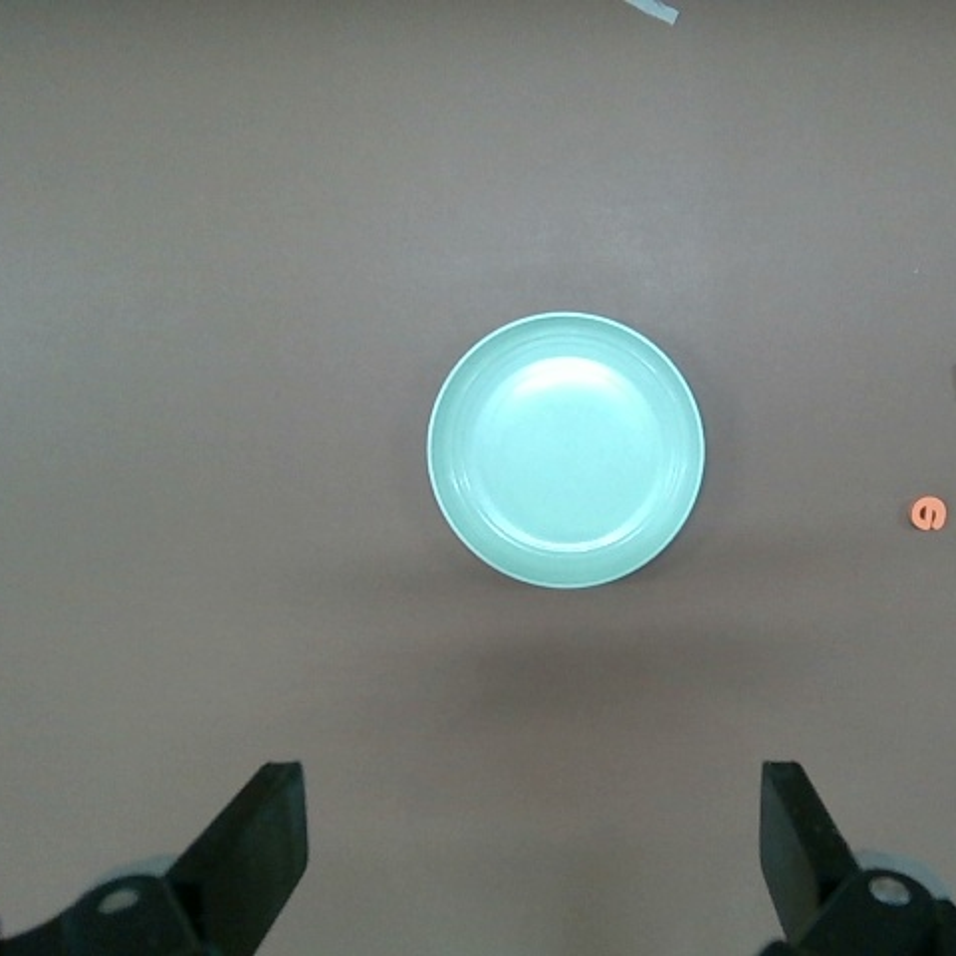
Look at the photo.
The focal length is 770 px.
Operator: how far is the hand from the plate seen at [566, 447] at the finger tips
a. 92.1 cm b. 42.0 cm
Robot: b. 42.0 cm
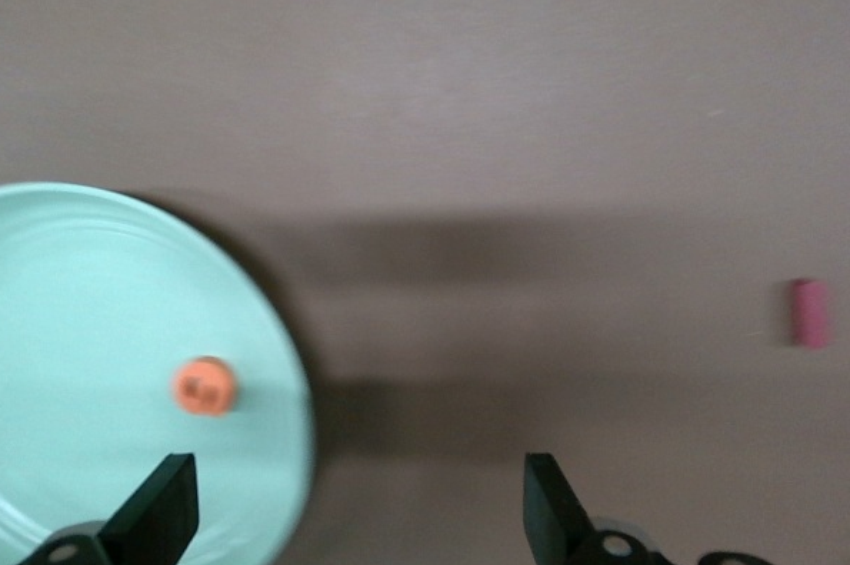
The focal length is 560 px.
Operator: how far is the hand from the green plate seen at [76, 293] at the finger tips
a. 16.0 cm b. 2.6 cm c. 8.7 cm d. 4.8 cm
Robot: a. 16.0 cm
